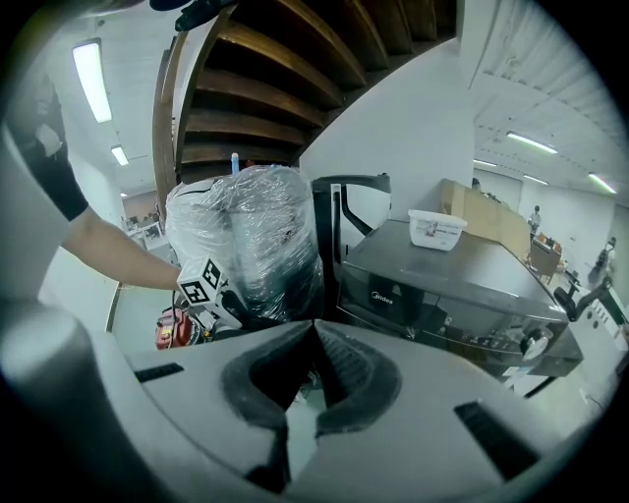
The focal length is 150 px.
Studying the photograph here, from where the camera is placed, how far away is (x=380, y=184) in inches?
34.26

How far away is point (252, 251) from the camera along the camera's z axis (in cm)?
41.1

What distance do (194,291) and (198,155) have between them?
114.0cm

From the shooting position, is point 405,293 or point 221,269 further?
point 221,269

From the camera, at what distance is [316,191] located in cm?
101.9

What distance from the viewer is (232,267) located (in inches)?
16.03

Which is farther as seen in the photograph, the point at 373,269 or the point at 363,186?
the point at 363,186

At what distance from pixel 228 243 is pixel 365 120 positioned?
57.60 inches

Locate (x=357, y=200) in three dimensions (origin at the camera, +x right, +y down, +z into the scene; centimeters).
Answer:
(27.4, -31.2, 90.3)

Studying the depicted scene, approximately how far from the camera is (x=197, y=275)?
233mm

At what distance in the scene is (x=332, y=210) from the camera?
3.278ft

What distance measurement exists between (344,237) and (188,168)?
134.1 centimetres

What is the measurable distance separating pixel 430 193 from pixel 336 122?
42.37 inches

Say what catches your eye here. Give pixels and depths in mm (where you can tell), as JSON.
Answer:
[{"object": "tub", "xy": [437, 229], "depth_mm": 335}, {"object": "plastic wrap", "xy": [247, 237], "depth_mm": 392}, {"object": "staircase", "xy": [296, 80]}, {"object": "washing machine", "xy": [462, 286]}]

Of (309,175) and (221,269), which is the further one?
(309,175)

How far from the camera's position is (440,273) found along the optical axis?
0.839 ft

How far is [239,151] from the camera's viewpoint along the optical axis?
105.4cm

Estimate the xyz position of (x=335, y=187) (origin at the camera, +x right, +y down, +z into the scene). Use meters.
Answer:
(0.141, -0.416, 0.937)
